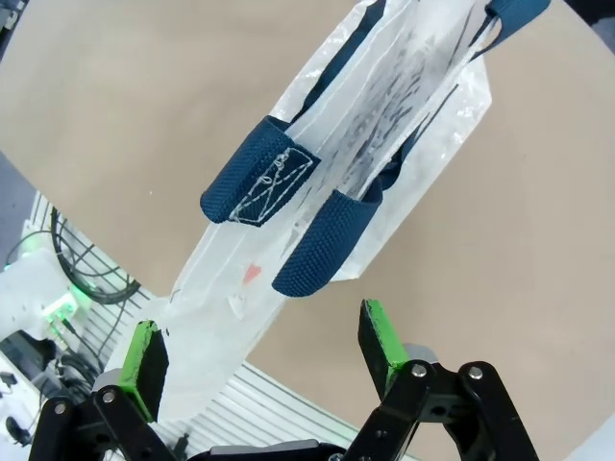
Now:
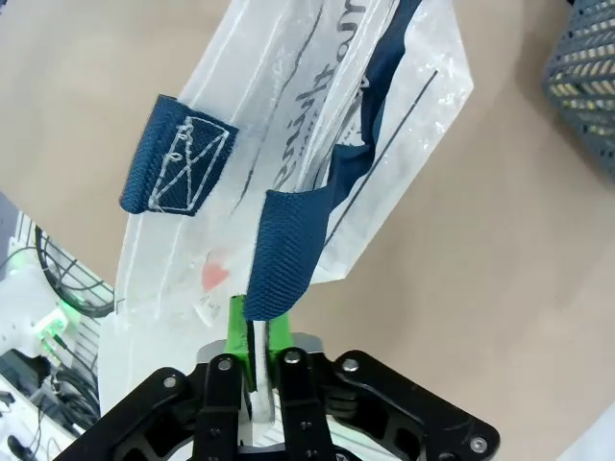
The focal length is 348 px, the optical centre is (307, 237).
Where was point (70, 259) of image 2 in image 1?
[85, 246]
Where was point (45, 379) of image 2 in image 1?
[50, 363]
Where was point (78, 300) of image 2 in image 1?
[90, 286]
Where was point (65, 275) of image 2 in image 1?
[79, 260]
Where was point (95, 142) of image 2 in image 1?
[122, 131]
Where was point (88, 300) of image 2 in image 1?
[100, 286]
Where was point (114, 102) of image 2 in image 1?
[144, 93]
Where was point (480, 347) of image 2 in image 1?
[484, 352]
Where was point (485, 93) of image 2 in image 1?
[502, 108]
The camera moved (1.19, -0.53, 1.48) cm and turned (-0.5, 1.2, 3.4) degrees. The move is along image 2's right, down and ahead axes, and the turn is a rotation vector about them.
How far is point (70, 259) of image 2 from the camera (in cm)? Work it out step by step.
Same point in image 1: (85, 246)
Lens distortion: too large to triangulate
Estimated depth ≈ 56.3 cm
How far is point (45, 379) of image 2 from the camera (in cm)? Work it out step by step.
Same point in image 1: (50, 363)
Lens distortion: too large to triangulate
Estimated depth ≈ 64.2 cm
